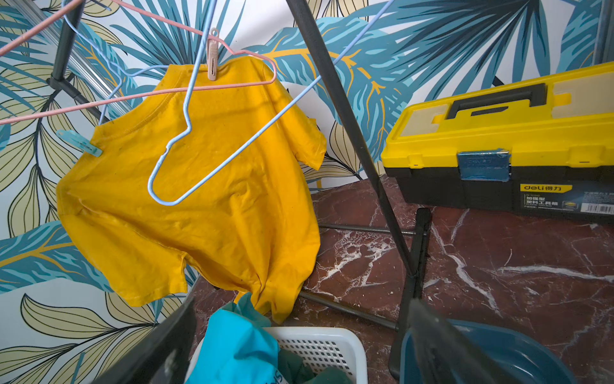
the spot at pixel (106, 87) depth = 739 mm.
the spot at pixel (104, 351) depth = 618 mm.
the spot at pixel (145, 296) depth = 422 mm.
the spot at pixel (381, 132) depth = 630 mm.
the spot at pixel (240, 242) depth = 534 mm.
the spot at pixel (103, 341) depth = 619 mm.
